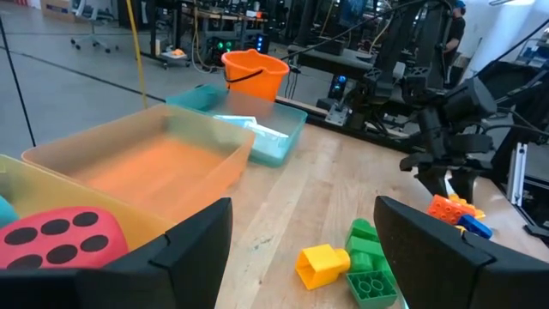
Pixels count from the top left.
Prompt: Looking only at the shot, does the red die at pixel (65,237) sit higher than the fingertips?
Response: No.

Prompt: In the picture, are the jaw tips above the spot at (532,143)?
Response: No.

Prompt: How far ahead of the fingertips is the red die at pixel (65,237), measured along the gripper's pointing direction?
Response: Approx. 6.7 cm.

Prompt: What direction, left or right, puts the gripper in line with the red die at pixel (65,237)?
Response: Left.

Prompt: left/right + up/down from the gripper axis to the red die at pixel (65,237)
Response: Left 16.0 cm; down 6.4 cm.

